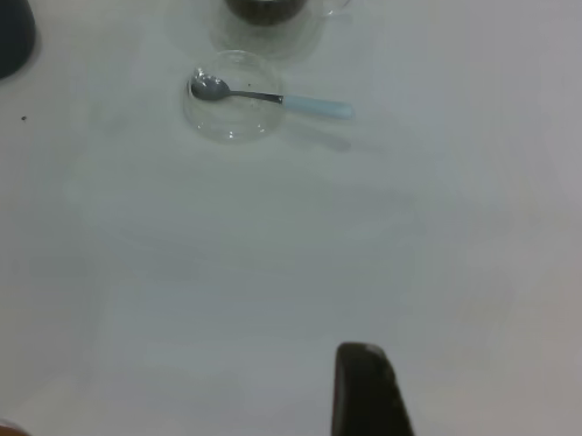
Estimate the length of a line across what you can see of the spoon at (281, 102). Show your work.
True size ≈ 13.3 cm
Opposite edges: (190, 82), (347, 118)
Apparent size = √((347 − 190)² + (118 − 82)²) = 161 px
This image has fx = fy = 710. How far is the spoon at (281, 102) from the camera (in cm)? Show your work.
Depth = focal length × true size ÷ apparent size = 710 × 13.3 ÷ 161 = 58.7 cm
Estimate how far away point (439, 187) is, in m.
0.538
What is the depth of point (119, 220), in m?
0.530
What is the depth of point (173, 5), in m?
0.643
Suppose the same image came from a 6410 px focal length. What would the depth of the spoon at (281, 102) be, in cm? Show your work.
Depth = focal length × true size ÷ apparent size = 6410 × 13.3 ÷ 161 = 529.5 cm
